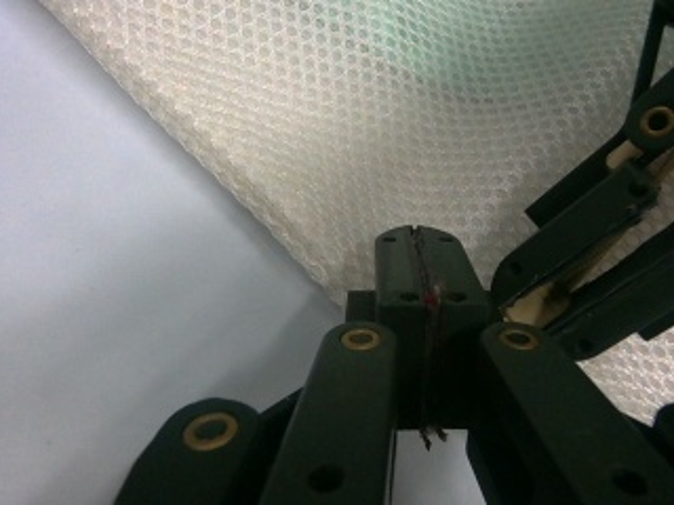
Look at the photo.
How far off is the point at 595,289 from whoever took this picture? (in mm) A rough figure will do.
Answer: Approximately 94 millimeters
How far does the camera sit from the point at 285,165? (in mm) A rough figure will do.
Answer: Approximately 122 millimeters
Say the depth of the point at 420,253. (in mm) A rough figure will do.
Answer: Approximately 88 millimeters
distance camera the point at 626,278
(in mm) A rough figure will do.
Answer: Approximately 89 millimeters
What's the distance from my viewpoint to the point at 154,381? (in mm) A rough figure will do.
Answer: Approximately 102 millimeters
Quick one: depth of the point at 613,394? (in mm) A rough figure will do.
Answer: Approximately 99 millimeters
